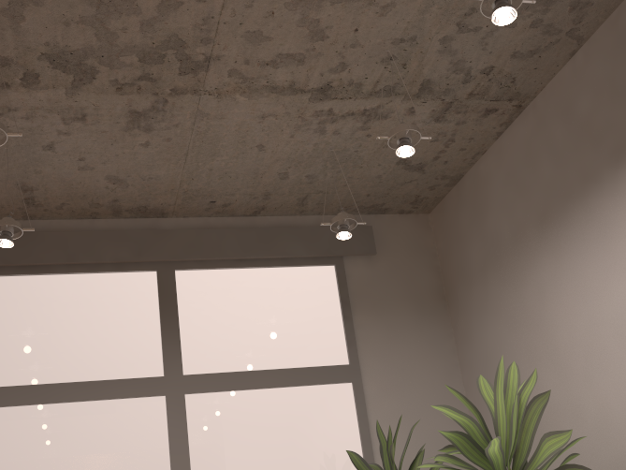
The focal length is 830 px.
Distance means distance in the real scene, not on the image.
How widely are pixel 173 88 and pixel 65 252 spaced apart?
135cm

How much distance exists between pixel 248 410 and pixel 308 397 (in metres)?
0.34

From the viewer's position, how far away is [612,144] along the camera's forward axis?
11.1 ft

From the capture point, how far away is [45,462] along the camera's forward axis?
12.9 ft

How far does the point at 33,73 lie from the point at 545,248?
2.36m

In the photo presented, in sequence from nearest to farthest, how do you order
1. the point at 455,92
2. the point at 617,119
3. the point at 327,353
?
the point at 617,119 < the point at 455,92 < the point at 327,353

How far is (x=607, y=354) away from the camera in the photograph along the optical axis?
11.2 ft

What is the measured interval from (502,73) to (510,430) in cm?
165

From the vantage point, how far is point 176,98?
3511mm

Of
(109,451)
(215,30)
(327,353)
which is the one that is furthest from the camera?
(327,353)

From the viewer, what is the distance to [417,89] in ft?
12.2

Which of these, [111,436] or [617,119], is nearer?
[617,119]

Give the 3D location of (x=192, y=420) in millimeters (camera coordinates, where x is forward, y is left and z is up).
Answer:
(4192, 621, -955)

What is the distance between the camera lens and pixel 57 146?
3739mm

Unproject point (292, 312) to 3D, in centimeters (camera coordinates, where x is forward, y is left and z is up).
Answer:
(457, 12, -43)

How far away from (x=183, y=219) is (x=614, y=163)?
2.32 meters

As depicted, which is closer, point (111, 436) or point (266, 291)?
point (111, 436)

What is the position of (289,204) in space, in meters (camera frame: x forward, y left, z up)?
(4.67, 0.13, 0.17)

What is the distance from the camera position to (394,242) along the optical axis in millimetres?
4921

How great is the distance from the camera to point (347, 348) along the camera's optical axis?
4.57 meters

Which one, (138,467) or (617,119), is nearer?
(617,119)

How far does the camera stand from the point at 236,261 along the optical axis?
4.60m

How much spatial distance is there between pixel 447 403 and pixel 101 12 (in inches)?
111
